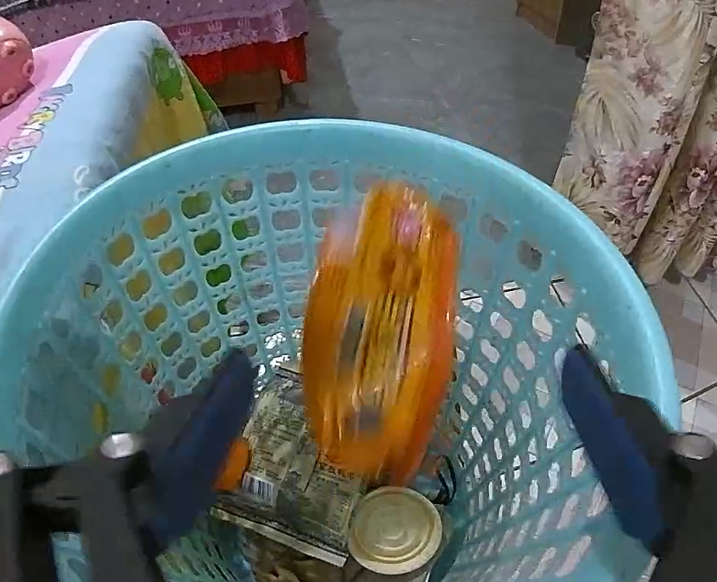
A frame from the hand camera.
Query: Compare the depth of the blue basket at (40, 255) and the tin can at (395, 536). Which is farther?
A) the tin can
B) the blue basket
Result: A
Query: For the spot at pixel (647, 222) and the spot at pixel (130, 461), which is farther from the camera?
A) the spot at pixel (130, 461)
B) the spot at pixel (647, 222)
Result: B
Query: Please determine whether the spot at pixel (504, 423) is closer to the camera than the orange wrapper at (380, 316).
A) Yes
B) No
Result: B
Query: Looking at this photo, what's the depth of the spot at pixel (567, 53)?
A) 152.6 centimeters
B) 77.5 centimeters
Result: A
Query: Which is farther out, the spot at pixel (84, 321) or the spot at pixel (671, 84)?
A) the spot at pixel (84, 321)
B) the spot at pixel (671, 84)
Result: B
Query: Report the depth value at the spot at pixel (701, 133).
A) 89.8 centimeters
B) 50.5 centimeters
Result: B
Query: Distance between the tin can at (395, 536) and the blue basket at (40, 255) please
A) 55.3 centimeters
B) 121.5 centimeters
C) 25.1 centimeters
Result: C
